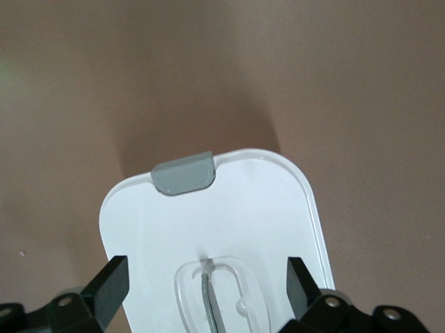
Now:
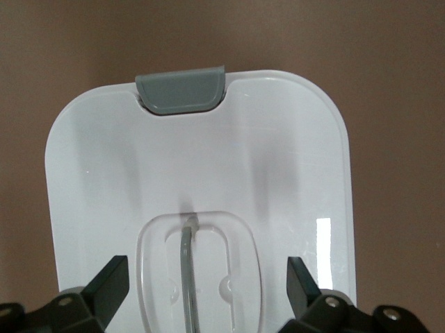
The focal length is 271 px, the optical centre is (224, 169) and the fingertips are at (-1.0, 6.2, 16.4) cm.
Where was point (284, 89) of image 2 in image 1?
[258, 165]
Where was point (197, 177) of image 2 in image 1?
[207, 234]
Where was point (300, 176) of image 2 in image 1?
[280, 225]
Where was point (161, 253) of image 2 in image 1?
[191, 288]
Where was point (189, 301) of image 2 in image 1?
[211, 318]
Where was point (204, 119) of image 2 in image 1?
[203, 194]
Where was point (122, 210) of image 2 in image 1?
[159, 262]
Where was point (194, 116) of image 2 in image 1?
[196, 193]
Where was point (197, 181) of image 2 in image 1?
[207, 237]
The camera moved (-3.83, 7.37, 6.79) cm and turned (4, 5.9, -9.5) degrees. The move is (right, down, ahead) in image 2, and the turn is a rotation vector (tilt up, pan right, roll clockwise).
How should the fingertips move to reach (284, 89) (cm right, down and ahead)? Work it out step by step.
Same point in image 1: (258, 165)
Lens distortion: small
Without the rotation = (258, 165) rotated by (-4, -5.9, 9.5) degrees = (229, 187)
Parallax in y = 187 - 89 = 98 px
Pixels from centre = 187 - 169 = 18 px
Depth = (focal length * move down - pixels from centre * move ahead) / parallax = (271 * 7.37 - 18 * 6.79) / 98 = (1997.27 - 122.22) / 98 = 1875.05 / 98 = 19.1 cm
Right of the camera = (x - centre x) * depth / focal length = (284 - 224) * 19.1 / 271 = 4.2 cm
Down from the camera = (y - centre y) * depth / focal length = (89 - 169) * 19.1 / 271 = -5.6 cm
From the fingertips = (right, down, depth) - fingertips = (4.2, -5.6, 19.1) - (-1.0, 6.2, 16.4) = (5.2, -11.8, 2.7) cm
If I closed now, would that point be between the fingertips? no
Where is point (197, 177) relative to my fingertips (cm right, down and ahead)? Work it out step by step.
Same point in image 1: (207, 234)
Lens distortion: small
Without the rotation = (207, 234) rotated by (-4, -5.9, 9.5) degrees = (166, 249)
Parallax in y = 249 - 177 = 72 px
Pixels from centre = 249 - 169 = 80 px
Depth = (focal length * move down - pixels from centre * move ahead) / parallax = (271 * 7.37 - 80 * 6.79) / 72 = (1997.27 - 543.2) / 72 = 1454.07 / 72 = 20.2 cm
Right of the camera = (x - centre x) * depth / focal length = (197 - 224) * 20.2 / 271 = -2.0 cm
Down from the camera = (y - centre y) * depth / focal length = (177 - 169) * 20.2 / 271 = 0.6 cm
From the fingertips = (right, down, depth) - fingertips = (-2.0, 0.6, 20.2) - (-1.0, 6.2, 16.4) = (-1.0, -5.6, 3.8) cm
If I closed now, would that point be between the fingertips? no
